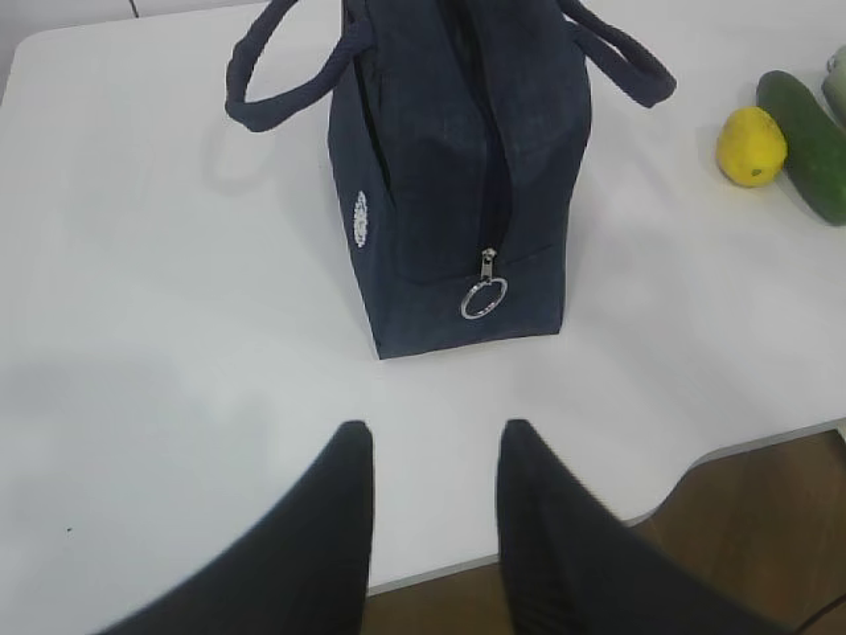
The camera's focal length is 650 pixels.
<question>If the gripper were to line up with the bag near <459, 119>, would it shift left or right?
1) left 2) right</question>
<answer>2)</answer>
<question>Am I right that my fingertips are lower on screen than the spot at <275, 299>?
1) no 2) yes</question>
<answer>2)</answer>
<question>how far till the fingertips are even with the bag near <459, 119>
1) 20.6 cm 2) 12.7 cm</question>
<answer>1)</answer>
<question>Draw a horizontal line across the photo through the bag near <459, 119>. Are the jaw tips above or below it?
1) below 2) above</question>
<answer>1)</answer>
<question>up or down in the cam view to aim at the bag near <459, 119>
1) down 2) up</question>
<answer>2)</answer>
